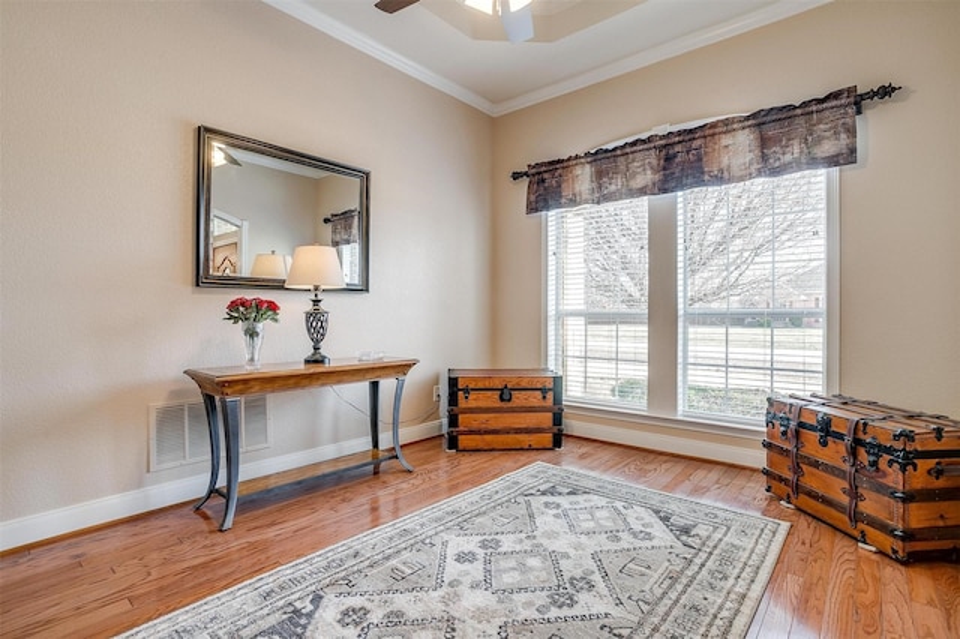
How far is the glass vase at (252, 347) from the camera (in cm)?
261.3
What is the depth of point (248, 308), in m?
2.58
